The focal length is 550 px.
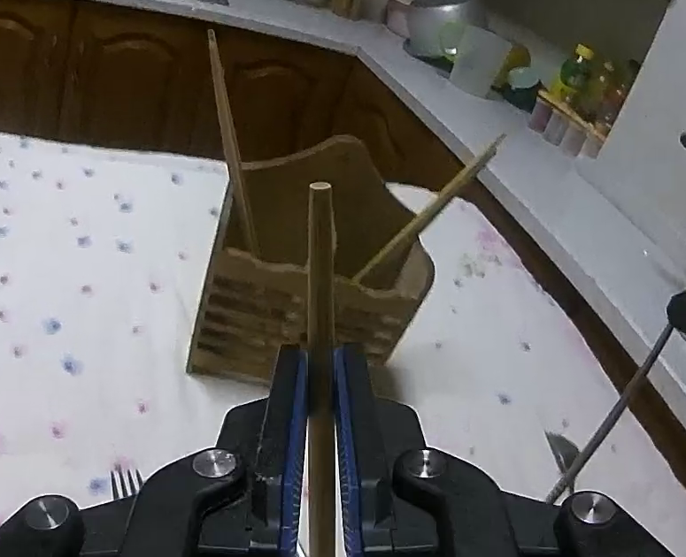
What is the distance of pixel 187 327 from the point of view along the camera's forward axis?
0.425 m

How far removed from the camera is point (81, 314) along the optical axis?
39.0cm

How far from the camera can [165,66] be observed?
118.6 centimetres

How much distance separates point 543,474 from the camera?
0.429 m

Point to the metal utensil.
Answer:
[606, 423]

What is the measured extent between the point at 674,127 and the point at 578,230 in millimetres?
326

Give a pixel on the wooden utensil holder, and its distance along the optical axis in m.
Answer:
[253, 301], 0.356 m

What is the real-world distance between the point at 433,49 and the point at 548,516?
4.708 ft

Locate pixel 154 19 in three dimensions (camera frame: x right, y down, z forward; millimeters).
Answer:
(-433, -590, 1103)

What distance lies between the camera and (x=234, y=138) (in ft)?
1.112

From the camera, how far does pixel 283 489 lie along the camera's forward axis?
0.252 feet

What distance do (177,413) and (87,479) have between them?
85mm

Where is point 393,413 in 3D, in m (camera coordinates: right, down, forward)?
(0.009, 0.025, 0.098)

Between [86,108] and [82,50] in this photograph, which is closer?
[82,50]

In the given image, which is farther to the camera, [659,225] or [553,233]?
[659,225]

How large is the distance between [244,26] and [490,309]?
3.086ft

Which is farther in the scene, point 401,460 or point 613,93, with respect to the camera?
point 613,93

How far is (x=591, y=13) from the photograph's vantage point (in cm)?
126.6

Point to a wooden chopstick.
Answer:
[319, 261]

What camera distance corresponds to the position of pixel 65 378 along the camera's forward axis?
0.339 meters
